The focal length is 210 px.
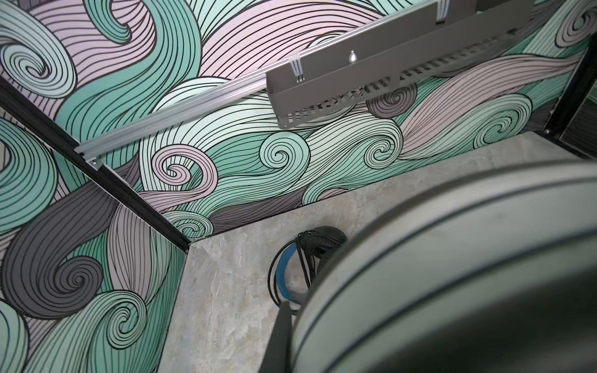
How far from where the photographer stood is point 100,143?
47.5 centimetres

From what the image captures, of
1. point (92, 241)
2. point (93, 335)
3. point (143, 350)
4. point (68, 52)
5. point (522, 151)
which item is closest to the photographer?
point (68, 52)

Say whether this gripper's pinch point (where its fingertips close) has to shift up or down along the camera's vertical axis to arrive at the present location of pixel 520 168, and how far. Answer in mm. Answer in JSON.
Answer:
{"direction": "up", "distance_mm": 55}

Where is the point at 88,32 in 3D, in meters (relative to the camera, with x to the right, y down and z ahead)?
(-0.368, -0.267, 0.375)

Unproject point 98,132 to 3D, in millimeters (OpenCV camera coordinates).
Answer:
(-458, -130, 489)

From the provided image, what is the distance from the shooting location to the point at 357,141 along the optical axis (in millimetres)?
593

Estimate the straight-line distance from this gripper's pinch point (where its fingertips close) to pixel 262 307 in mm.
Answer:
484

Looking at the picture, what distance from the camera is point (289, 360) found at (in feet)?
0.219

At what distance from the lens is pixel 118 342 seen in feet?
1.592

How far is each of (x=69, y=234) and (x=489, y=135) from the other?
110.8 centimetres

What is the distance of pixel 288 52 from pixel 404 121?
35.3 centimetres

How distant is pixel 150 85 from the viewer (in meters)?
0.442

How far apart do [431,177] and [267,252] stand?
0.520 metres

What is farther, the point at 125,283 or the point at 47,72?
the point at 125,283

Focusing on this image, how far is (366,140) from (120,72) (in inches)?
23.10

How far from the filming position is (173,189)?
24.61 inches

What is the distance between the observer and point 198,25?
0.387 m

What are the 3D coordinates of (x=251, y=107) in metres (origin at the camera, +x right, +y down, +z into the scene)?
(-0.102, -0.189, 0.500)

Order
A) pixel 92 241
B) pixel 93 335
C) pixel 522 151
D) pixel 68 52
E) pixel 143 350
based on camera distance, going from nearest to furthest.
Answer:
pixel 68 52 < pixel 93 335 < pixel 92 241 < pixel 143 350 < pixel 522 151

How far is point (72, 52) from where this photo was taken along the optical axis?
0.389m

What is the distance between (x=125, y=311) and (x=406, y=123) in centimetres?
86.1

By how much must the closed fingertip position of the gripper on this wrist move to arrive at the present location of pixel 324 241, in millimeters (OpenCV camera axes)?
(70, 55, 380)

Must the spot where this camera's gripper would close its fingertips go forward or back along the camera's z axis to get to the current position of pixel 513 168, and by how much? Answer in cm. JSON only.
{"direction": "back", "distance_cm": 4.9}

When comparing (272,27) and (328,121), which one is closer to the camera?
(272,27)

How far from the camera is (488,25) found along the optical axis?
0.978ft

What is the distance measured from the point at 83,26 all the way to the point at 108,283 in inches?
19.80

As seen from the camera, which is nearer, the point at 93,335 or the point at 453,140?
the point at 93,335
